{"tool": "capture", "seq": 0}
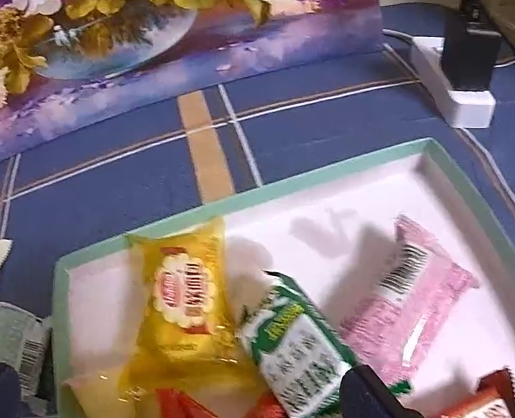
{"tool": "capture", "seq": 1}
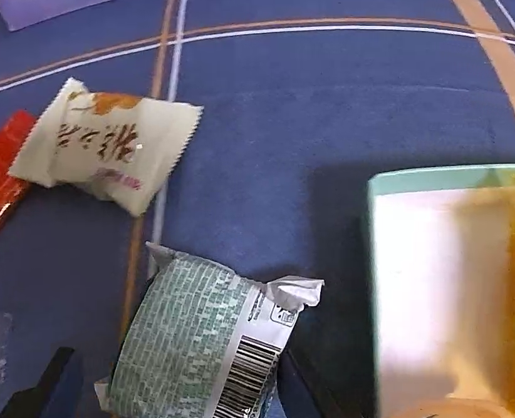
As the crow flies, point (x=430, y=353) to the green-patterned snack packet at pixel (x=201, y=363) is 8.6 centimeters.
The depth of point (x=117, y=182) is 15.7 centimeters.
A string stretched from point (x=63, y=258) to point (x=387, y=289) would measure 14.2 centimeters.
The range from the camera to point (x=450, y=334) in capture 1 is 13.0 centimeters.
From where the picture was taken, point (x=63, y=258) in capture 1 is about 16.1 centimeters away.
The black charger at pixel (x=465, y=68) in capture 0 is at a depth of 28.5 centimeters.
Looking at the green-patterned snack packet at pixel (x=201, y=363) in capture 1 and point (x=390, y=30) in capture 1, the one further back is point (x=390, y=30) in capture 1.
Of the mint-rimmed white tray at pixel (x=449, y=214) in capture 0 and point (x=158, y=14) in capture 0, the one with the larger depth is point (x=158, y=14) in capture 0.
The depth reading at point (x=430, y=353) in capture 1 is 12.8 centimeters.
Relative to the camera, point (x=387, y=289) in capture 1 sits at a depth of 13.9 centimeters.
